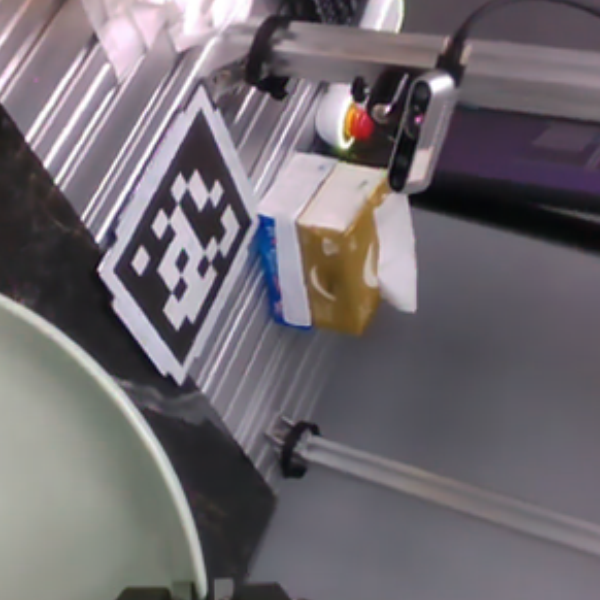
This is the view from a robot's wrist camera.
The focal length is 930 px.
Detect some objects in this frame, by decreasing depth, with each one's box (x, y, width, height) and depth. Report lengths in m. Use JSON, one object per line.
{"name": "tissue box", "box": [297, 163, 93, 171], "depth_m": 0.803}
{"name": "black and white marker board", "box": [99, 89, 157, 295], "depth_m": 0.719}
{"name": "black camera", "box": [388, 70, 70, 124], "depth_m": 0.596}

